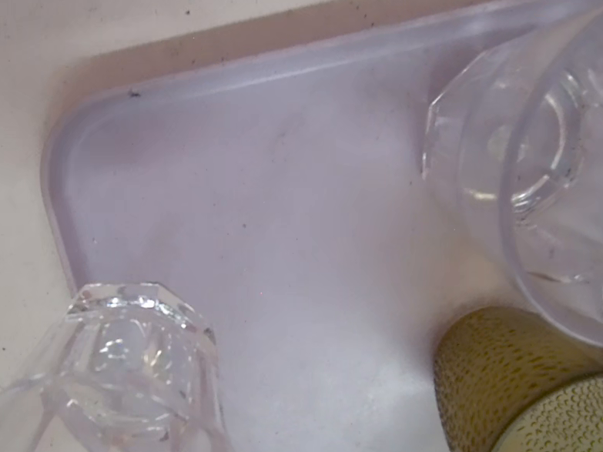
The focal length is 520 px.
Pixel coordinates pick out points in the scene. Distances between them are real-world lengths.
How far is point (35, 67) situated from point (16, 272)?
80mm

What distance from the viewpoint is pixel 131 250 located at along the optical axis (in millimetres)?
211

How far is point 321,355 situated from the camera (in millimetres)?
231

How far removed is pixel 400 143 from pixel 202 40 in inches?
3.34

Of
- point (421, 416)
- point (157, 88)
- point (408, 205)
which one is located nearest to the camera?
point (157, 88)

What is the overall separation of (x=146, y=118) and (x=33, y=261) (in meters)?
0.077

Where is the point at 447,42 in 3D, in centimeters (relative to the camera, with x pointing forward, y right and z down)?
(20.7, 5.2, -6.2)

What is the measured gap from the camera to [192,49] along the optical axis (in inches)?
7.86

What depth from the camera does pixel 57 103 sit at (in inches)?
7.78

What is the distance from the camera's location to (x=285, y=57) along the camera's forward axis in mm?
201

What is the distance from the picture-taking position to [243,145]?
0.207 m

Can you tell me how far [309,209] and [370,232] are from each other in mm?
27

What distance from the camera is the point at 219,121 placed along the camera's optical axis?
20.4 cm

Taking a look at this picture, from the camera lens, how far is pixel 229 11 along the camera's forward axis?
7.83 inches

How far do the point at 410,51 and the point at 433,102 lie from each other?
2.0 centimetres

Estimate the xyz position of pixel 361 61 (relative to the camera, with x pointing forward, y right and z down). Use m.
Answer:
(0.205, 0.021, -0.057)

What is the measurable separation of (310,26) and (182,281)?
107 millimetres

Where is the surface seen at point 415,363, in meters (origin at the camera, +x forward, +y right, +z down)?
(0.237, 0.050, 0.058)

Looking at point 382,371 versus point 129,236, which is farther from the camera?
point 382,371

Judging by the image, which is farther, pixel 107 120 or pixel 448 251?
pixel 448 251

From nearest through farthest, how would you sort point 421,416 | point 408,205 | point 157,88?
1. point 157,88
2. point 408,205
3. point 421,416

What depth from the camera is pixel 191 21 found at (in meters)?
0.198

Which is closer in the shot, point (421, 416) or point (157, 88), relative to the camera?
point (157, 88)
